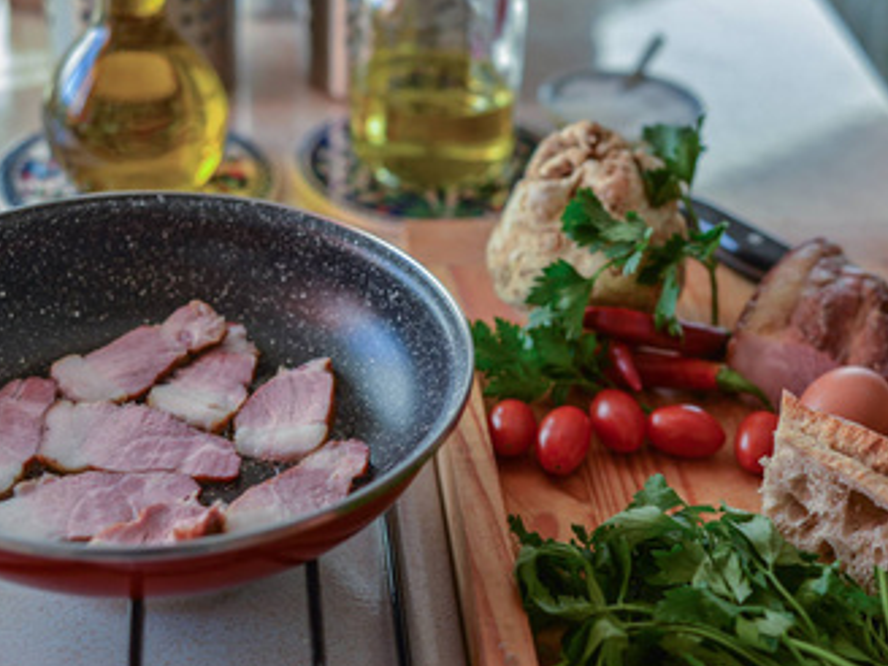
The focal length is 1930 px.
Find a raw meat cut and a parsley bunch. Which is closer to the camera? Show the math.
Raw meat cut: at (82, 502), depth ≈ 87.7 cm
Parsley bunch: at (572, 291), depth ≈ 102.7 cm
Compare the depths: 87.7 < 102.7
Answer: raw meat cut
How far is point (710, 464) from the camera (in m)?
1.01
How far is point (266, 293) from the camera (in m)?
1.01
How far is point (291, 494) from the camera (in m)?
0.89
